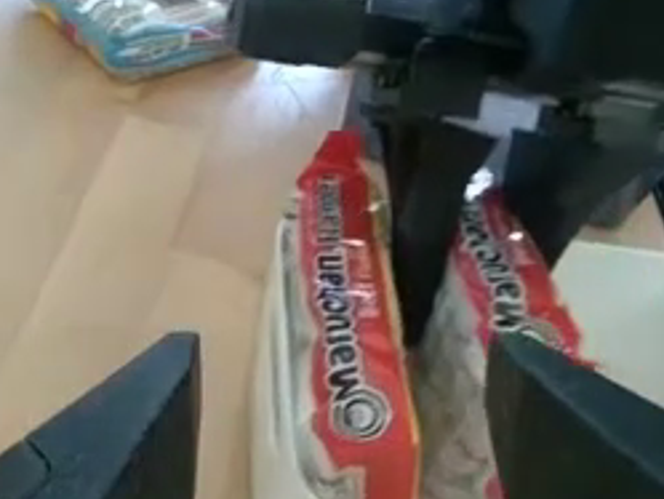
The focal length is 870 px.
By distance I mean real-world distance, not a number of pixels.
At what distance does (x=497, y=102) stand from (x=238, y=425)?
17.1 centimetres

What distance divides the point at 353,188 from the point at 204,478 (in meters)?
0.12

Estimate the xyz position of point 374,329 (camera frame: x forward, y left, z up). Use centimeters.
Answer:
(24.8, -1.1, -2.2)

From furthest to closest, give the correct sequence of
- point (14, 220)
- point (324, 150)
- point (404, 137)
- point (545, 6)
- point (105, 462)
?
point (14, 220) > point (324, 150) > point (404, 137) > point (545, 6) > point (105, 462)

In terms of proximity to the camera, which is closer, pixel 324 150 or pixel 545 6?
pixel 545 6

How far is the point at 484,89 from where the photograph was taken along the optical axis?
0.24 metres

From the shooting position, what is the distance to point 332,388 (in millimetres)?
235

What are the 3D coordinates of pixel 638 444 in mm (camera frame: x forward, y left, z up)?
(77, -26, -17)

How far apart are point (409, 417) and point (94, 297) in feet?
0.63

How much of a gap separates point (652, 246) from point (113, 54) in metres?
0.34

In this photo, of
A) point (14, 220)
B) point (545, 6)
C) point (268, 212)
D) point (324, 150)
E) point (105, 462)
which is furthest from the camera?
point (268, 212)

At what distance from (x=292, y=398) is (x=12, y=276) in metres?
0.18

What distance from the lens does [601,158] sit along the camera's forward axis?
263mm

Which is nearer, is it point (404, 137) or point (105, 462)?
point (105, 462)

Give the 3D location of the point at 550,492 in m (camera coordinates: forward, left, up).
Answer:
(0.090, -0.022, -0.024)

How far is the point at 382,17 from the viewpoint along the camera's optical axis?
0.783 ft

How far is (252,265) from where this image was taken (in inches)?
16.47

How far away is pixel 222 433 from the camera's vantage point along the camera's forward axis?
1.118 ft

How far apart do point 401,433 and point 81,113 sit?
31.7 centimetres

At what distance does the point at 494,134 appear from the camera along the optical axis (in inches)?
9.97

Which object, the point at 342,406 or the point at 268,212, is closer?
the point at 342,406

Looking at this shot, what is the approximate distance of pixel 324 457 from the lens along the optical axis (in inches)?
8.94

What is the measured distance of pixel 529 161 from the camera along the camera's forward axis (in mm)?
281
